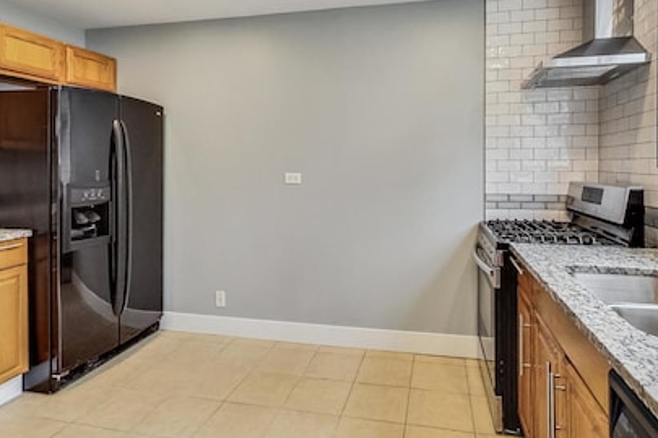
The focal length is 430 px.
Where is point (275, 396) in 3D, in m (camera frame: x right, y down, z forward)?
(-0.30, 1.02, 2.60)

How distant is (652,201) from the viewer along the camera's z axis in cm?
203

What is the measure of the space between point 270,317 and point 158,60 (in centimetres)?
222

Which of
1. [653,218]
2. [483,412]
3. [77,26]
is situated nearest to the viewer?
[653,218]

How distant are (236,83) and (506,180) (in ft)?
6.94

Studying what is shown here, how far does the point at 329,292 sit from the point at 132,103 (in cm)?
195

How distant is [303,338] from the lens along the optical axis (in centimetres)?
331

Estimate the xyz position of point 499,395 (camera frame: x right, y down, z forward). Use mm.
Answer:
(869, 879, 2212)

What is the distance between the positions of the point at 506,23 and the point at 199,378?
10.1 feet

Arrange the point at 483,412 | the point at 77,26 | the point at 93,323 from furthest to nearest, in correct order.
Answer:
1. the point at 77,26
2. the point at 93,323
3. the point at 483,412

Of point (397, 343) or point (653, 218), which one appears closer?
point (653, 218)

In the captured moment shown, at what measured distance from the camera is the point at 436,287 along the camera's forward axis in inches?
120

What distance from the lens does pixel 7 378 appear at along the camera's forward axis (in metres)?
2.50

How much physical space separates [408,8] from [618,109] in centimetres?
150

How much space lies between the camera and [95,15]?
3147 millimetres

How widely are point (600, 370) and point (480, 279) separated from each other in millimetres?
1724

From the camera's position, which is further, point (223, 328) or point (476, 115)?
point (223, 328)

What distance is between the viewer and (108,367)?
2.98 metres

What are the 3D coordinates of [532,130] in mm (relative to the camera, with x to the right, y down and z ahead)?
(1376, -604, 2769)

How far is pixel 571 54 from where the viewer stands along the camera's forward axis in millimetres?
2124

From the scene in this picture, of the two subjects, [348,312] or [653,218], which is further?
[348,312]

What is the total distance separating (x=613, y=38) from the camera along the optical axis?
2.21 m

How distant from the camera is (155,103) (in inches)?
133
